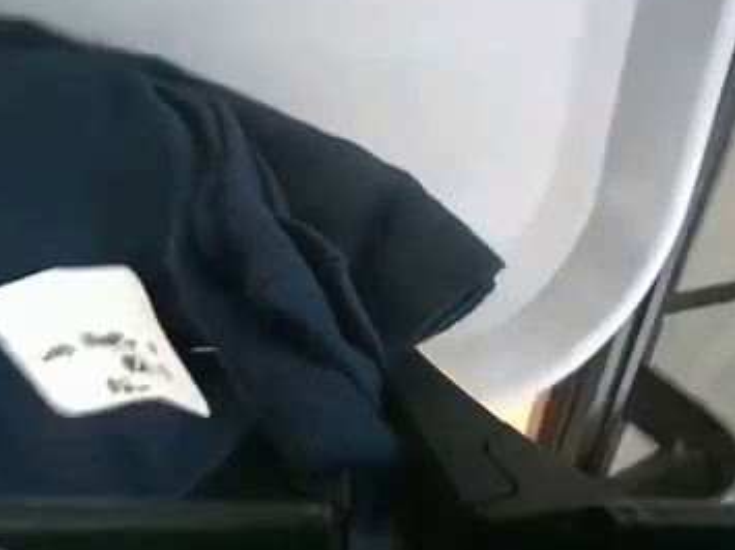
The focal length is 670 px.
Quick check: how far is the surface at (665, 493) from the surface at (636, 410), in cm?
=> Best guess: 4.1 centimeters.
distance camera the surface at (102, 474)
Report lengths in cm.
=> 14.1 centimeters.
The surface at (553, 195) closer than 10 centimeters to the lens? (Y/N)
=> N
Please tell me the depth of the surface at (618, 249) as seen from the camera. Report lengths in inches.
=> The camera is 9.4 inches from the surface at (618, 249).
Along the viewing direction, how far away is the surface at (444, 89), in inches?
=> About 7.5 inches.
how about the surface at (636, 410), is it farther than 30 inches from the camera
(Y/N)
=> N
